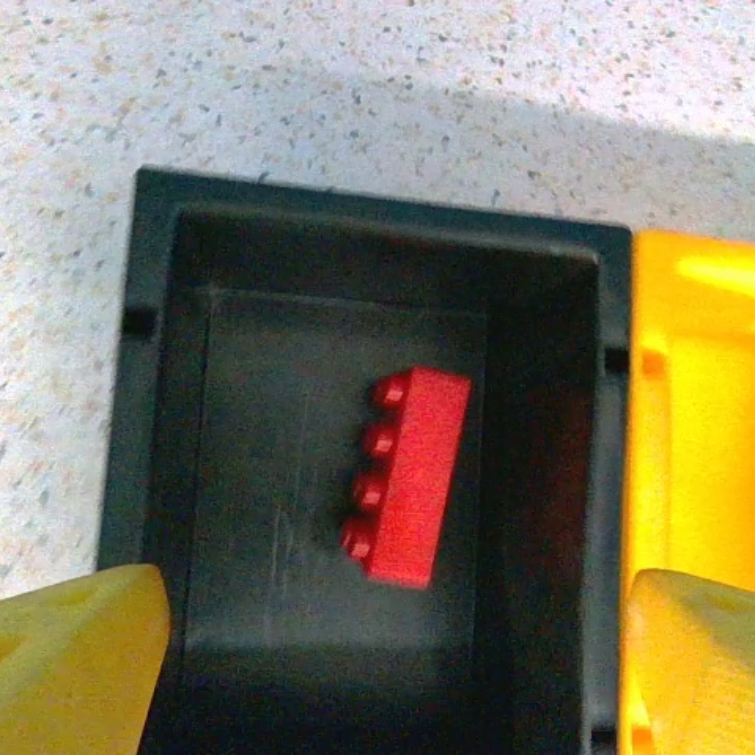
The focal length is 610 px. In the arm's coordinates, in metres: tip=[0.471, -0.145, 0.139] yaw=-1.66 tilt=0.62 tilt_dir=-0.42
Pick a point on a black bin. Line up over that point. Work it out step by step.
Black bin: at (136, 392)
Where the gripper would land: (317, 514)
Gap right in the image ≈ -0.046 m
Gap up in the image ≈ 0.034 m
Image right, in the arm's axes = (cos(yaw), sin(yaw)) = (cos(-1.66), sin(-1.66)) = (-0.089, -0.996)
Image up, in the arm's axes = (-sin(yaw), cos(yaw)) = (0.996, -0.089)
Move = gap right · image right + gap up · image up = -0.046 · (-0.089, -0.996) + 0.034 · (0.996, -0.089) = (0.038, 0.043) m
Target = tip + move = (0.471, -0.145) + (0.038, 0.043) = (0.509, -0.102) m
Length of the move = √(0.038² + 0.043²) = 0.057 m
Lined up to begin with (within 0.02 m)? 0.057 ≥ 0.02, so no
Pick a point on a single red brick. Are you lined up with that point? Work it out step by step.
Single red brick: at (409, 474)
Where the gripper would land: (317, 514)
Gap right in the image ≈ 0.025 m
Gap up in the image ≈ 0.015 m
Image right, in the arm's axes = (cos(yaw), sin(yaw)) = (cos(-1.66), sin(-1.66)) = (-0.089, -0.996)
Image up, in the arm's axes = (-sin(yaw), cos(yaw)) = (0.996, -0.089)
Move = gap right · image right + gap up · image up = 0.025 · (-0.089, -0.996) + 0.015 · (0.996, -0.089) = (0.013, -0.026) m
Target = tip + move = (0.471, -0.145) + (0.013, -0.026) = (0.484, -0.171) m
Length of the move = √(0.013² + (-0.026)²) = 0.029 m
Lined up (within 0.02 m)? 0.029 ≥ 0.02, so no
